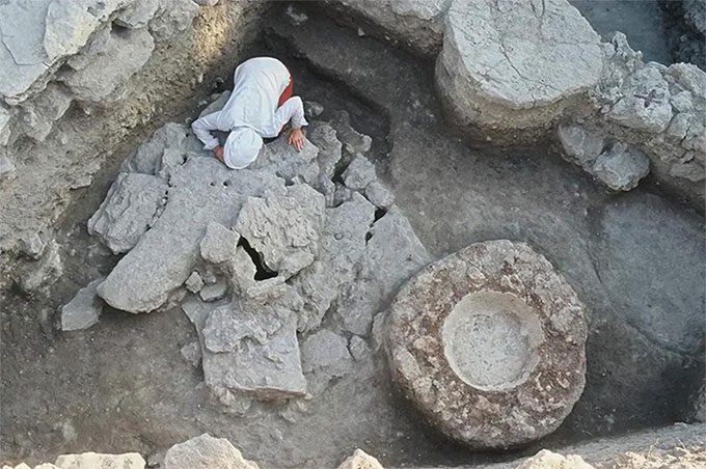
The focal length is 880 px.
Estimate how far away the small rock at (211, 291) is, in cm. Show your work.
Endpoints: (199, 294), (226, 287)
True size ≈ 12.3 cm
Size in the image = √((226 − 199)² + (294 − 287)²) = 28 px
Depth = focal length × true size ÷ size in the image = 880 × 12.3 ÷ 28 = 386.6 cm
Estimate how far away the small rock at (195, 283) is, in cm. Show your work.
Endpoints: (200, 275), (188, 290)
True size ≈ 8.2 cm
Size in the image = √((200 − 188)² + (290 − 275)²) = 19 px
Depth = focal length × true size ÷ size in the image = 880 × 8.2 ÷ 19 = 379.8 cm
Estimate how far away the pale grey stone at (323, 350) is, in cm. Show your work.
Endpoints: (301, 356), (351, 356)
True size ≈ 21.7 cm
Size in the image = 351 − 301 = 50 px
Depth = focal length × true size ÷ size in the image = 880 × 21.7 ÷ 50 = 381.9 cm
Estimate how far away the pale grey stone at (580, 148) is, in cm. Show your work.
Endpoints: (557, 141), (604, 141)
True size ≈ 21.8 cm
Size in the image = 604 − 557 = 47 px
Depth = focal length × true size ÷ size in the image = 880 × 21.8 ÷ 47 = 408.2 cm
